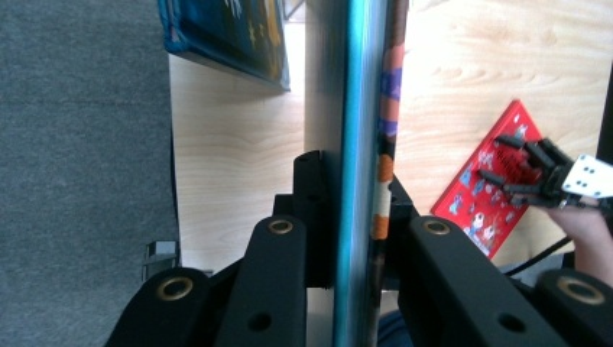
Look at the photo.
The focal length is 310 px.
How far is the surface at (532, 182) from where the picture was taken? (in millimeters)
569
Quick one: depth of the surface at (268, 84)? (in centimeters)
26.4
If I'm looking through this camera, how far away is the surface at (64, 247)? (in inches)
35.2
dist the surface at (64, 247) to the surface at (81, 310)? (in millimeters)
203
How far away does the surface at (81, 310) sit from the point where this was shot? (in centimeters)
93.7
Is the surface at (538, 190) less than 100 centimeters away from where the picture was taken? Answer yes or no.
Yes
